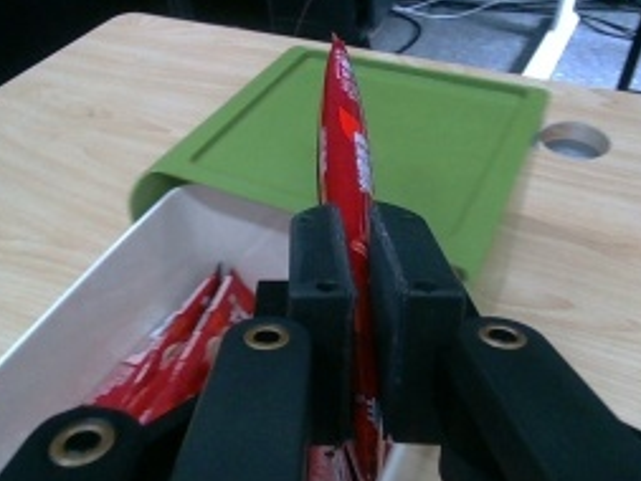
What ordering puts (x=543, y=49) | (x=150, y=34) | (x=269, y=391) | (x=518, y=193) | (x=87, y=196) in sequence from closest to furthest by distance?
(x=269, y=391)
(x=518, y=193)
(x=87, y=196)
(x=150, y=34)
(x=543, y=49)

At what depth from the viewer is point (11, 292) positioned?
1.179 ft

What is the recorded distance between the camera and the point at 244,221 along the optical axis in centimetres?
23.9

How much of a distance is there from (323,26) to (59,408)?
1602mm

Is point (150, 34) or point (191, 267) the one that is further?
point (150, 34)

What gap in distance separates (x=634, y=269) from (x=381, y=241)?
1.010 feet

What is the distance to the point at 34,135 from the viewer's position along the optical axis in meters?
0.492

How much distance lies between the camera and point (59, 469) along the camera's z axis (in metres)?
0.054

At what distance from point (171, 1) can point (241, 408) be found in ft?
5.360

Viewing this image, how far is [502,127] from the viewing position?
0.237 meters

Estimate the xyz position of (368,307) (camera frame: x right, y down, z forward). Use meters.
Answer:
(0.008, 0.011, 0.093)

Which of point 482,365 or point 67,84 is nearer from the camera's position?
point 482,365

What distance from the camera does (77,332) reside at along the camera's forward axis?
0.209 m

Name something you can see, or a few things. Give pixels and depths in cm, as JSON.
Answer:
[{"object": "slim red sachet", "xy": [345, 132], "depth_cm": 12.5}]

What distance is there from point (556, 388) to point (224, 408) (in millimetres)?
37

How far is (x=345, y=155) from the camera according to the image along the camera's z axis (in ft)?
0.393

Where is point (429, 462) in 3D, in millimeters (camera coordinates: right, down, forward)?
(51, 105, 266)

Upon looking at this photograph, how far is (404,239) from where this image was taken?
0.091 metres
